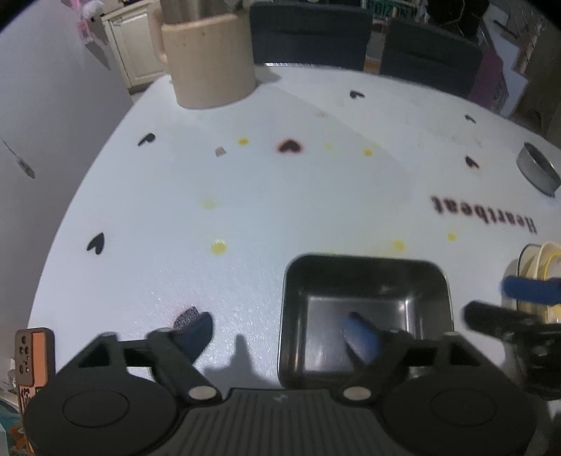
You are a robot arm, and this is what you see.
<question>Range to point <100, 136> (mm)? Return JSON.</question>
<answer>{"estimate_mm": 714}</answer>
<question>In terms of depth, which comes first from the camera: point <120, 100> or point <223, 277>? Return JSON.</question>
<answer>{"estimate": "point <223, 277>"}</answer>
<question>If I drew a straight line from point <347, 119> to point <100, 136>, how long would it be (mm)? Return JSON.</question>
<answer>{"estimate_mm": 877}</answer>
<question>Check: point <240, 266> nearer than 600 mm to camera? Return JSON.</question>
<answer>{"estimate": true}</answer>
<question>Give me the range from the camera to point <299, 326>. Measure in mm. Return JSON.</question>
<answer>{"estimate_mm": 203}</answer>
